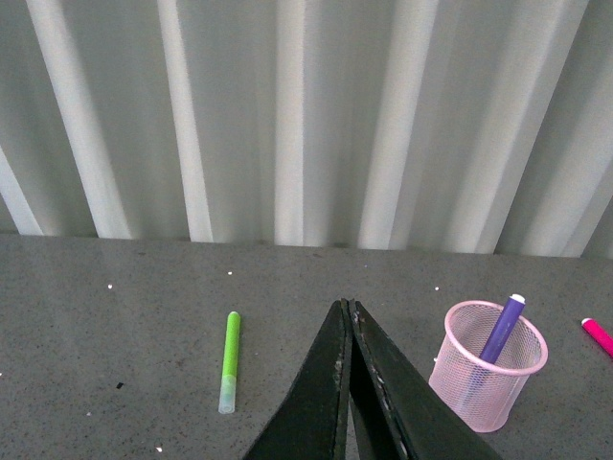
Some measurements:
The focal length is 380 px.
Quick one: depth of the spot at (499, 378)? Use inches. approx. 13.0 in
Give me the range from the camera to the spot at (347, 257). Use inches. approx. 24.9 in
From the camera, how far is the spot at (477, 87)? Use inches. approx. 21.5 in
